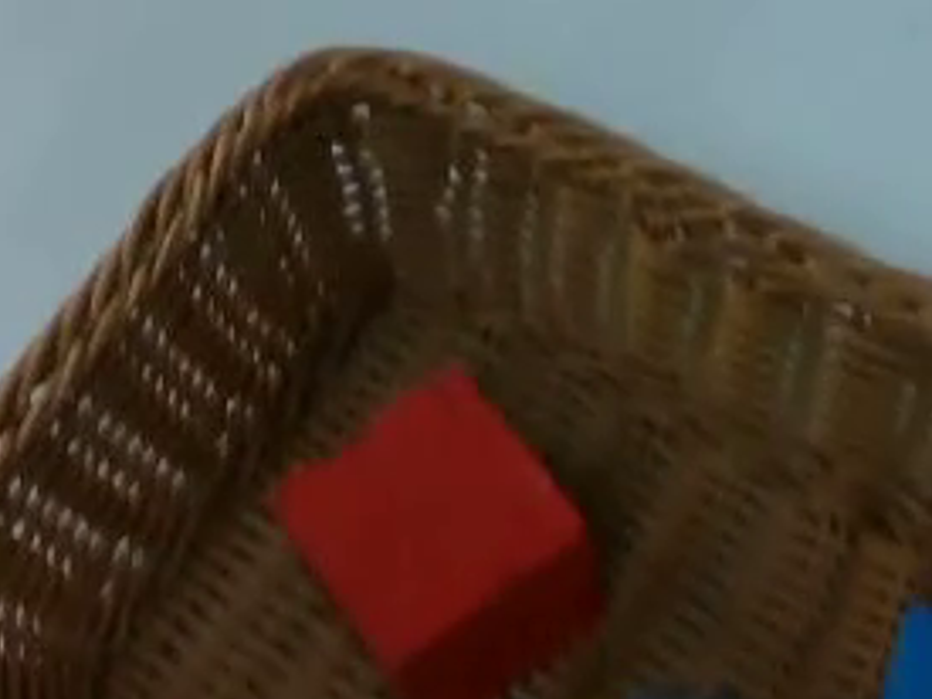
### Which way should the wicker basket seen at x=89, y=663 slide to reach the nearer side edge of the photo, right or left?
left

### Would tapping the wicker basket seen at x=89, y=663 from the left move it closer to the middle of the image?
yes

